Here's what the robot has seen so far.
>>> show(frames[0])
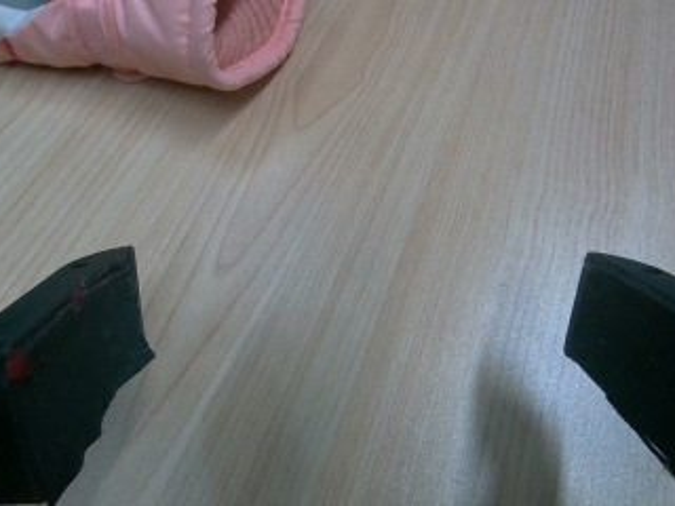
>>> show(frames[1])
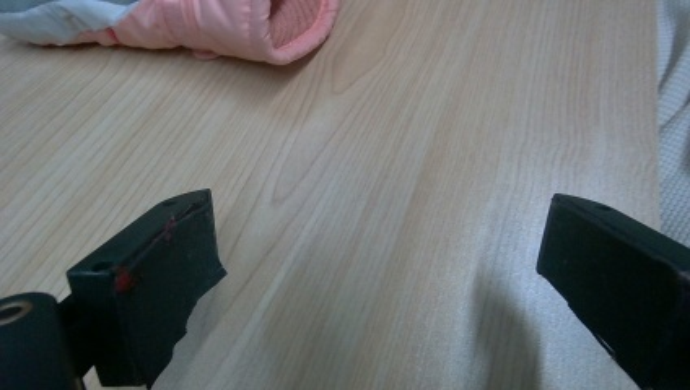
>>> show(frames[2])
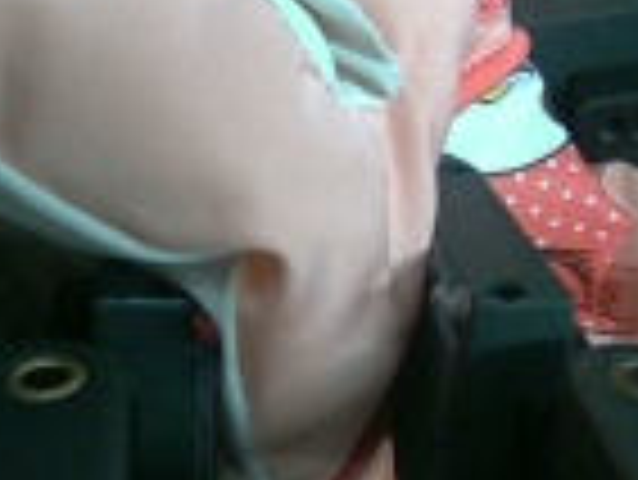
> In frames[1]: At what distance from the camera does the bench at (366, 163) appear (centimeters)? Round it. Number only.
14
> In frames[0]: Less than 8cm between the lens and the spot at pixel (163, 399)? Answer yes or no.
no
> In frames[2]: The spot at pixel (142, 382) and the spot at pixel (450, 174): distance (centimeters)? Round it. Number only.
4
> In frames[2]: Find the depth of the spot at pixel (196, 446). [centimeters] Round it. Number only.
8
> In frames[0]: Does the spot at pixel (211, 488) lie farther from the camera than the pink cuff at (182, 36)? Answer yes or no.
no
